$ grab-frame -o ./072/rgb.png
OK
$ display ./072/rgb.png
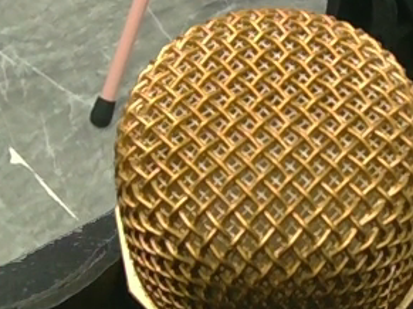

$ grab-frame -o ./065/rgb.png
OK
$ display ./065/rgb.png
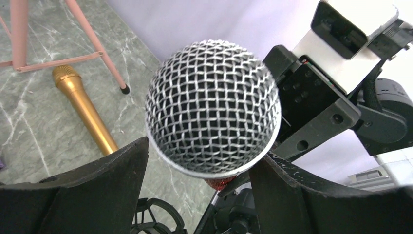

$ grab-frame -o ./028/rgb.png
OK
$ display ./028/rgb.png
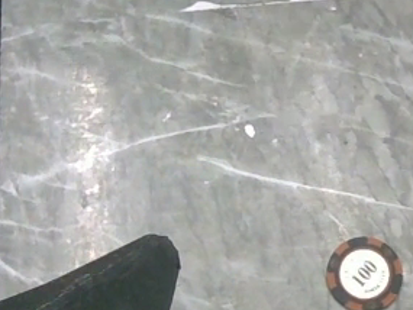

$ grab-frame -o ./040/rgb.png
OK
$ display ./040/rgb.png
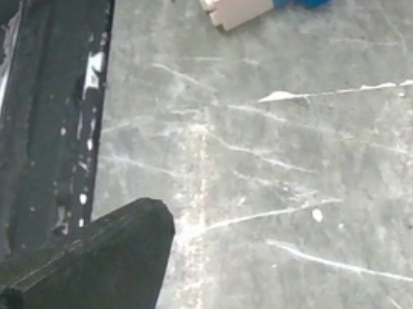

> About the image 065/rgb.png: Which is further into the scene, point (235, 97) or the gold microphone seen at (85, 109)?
gold microphone seen at (85, 109)
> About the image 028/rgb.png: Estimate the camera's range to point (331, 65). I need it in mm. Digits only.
372
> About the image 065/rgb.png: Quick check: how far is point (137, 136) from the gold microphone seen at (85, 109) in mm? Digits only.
127
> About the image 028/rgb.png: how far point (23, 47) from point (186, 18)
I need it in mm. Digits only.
92
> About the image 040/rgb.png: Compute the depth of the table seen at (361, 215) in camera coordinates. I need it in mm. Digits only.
376
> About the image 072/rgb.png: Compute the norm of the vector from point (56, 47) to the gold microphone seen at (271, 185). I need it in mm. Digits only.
625
